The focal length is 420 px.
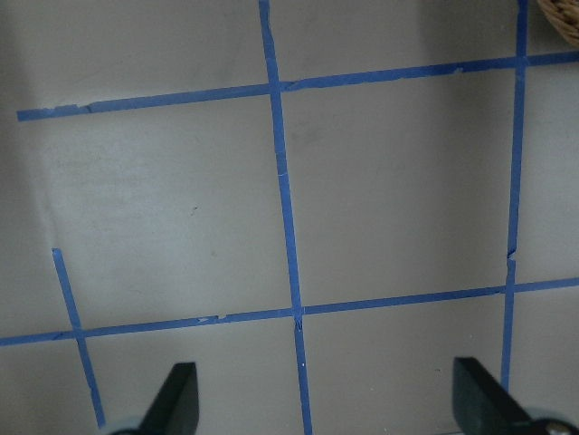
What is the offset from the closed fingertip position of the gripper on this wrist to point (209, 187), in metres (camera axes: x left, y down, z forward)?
(0.095, -0.088, 0.266)

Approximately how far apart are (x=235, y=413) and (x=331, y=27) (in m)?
0.44

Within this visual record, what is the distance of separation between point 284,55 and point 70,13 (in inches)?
7.76

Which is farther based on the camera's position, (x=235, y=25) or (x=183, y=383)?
(x=235, y=25)

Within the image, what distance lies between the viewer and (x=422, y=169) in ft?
1.40

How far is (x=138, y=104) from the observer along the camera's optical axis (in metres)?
0.40

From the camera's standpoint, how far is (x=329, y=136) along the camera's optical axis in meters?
0.41

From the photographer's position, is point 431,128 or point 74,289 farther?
point 74,289

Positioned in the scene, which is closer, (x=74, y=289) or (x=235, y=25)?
(x=235, y=25)

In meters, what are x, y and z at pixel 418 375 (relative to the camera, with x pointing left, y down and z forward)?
(-0.149, 0.186, 0.495)

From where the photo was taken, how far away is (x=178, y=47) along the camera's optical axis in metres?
0.39

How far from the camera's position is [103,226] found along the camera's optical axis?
0.43 metres

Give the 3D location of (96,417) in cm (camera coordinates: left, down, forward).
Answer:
(23.3, 23.9, 50.1)

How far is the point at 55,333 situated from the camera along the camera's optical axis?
46.8cm

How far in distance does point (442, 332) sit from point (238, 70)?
0.36 meters

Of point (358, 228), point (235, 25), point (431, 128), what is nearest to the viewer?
point (235, 25)

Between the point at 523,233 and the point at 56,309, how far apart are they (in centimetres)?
51.2

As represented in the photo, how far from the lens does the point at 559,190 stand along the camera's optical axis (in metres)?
0.44

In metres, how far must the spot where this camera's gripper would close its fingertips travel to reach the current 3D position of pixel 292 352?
0.34

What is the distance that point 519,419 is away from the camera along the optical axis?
11.0 centimetres

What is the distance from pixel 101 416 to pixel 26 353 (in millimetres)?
114

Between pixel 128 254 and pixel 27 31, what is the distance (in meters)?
0.23

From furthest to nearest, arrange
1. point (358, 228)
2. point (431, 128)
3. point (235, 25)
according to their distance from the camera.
point (358, 228)
point (431, 128)
point (235, 25)

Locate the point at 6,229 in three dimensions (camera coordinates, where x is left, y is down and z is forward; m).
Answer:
(0.295, 0.013, 0.434)

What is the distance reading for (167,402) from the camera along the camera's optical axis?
0.12 meters

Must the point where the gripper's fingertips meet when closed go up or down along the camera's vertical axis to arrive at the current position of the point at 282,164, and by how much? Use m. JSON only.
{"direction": "up", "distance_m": 0.111}

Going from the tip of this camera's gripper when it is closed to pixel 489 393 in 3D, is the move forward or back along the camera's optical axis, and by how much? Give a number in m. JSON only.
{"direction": "back", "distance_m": 0.042}
